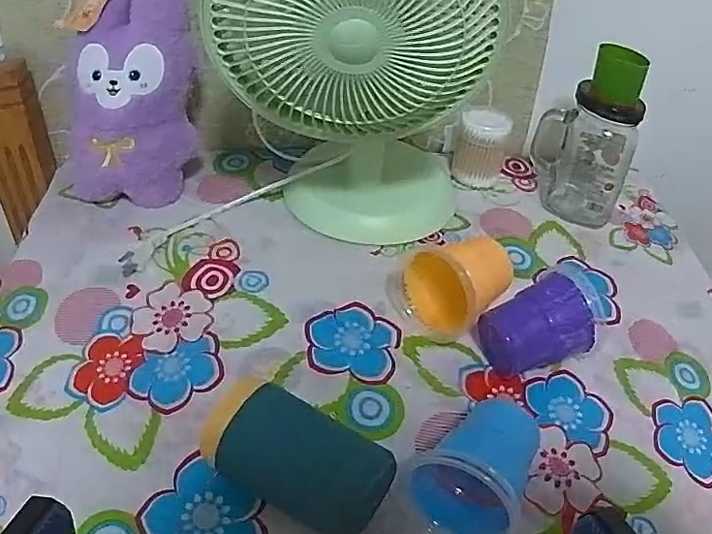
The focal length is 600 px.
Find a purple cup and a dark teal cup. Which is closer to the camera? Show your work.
Purple cup: at (541, 325), depth ≈ 41.3 cm
Dark teal cup: at (308, 465), depth ≈ 33.9 cm
Depths: 33.9 < 41.3
Closer to the camera: dark teal cup
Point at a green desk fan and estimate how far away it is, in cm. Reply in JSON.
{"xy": [356, 44], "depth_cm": 36.6}
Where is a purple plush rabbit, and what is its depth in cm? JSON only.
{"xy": [134, 97], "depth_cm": 51.4}
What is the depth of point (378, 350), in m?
0.465
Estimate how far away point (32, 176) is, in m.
0.612
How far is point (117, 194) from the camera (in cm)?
58.5
